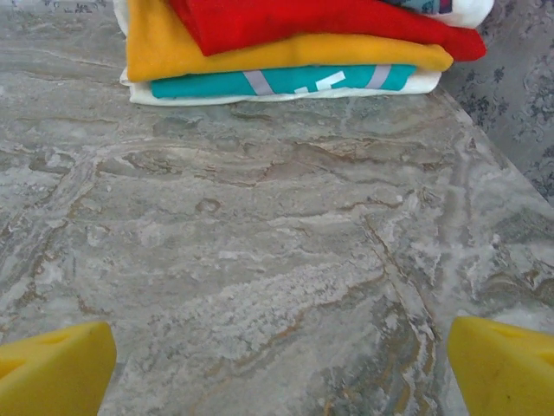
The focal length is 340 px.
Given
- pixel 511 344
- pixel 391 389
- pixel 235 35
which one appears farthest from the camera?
pixel 235 35

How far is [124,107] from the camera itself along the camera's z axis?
0.251 m

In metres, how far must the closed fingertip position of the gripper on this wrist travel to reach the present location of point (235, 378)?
0.069

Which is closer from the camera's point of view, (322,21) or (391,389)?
(391,389)

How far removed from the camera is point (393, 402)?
0.147 metres

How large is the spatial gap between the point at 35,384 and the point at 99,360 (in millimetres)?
22

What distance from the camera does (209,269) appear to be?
0.582 ft

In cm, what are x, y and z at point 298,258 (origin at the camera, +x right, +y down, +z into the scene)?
(1.1, 2.8, 18.7)

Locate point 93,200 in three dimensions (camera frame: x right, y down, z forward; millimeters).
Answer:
(-109, -5, 197)

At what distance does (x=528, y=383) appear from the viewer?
2.61 inches

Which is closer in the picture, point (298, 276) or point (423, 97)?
point (298, 276)

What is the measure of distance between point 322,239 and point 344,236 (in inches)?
0.56

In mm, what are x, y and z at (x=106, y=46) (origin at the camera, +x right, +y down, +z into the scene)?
(-154, -146, 301)

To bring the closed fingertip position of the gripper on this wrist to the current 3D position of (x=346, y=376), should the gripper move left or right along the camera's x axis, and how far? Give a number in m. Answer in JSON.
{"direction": "right", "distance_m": 0.030}

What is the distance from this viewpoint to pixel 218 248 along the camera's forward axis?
0.186m

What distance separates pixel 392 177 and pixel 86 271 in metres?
0.196

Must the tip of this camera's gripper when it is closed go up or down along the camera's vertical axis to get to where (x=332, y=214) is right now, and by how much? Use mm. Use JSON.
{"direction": "up", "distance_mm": 32}

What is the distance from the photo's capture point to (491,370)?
0.254ft

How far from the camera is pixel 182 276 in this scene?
17.4cm

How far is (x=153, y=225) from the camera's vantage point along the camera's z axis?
19.0 cm

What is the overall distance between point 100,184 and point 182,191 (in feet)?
0.163

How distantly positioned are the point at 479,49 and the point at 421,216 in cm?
17.8

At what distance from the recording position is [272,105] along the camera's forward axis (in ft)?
0.888

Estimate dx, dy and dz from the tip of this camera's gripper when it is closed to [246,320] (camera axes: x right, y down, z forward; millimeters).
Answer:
(-16, 19, 70)

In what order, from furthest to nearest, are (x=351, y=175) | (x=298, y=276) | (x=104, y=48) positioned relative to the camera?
(x=104, y=48)
(x=351, y=175)
(x=298, y=276)

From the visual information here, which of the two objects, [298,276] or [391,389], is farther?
[298,276]

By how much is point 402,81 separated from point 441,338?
0.198 m
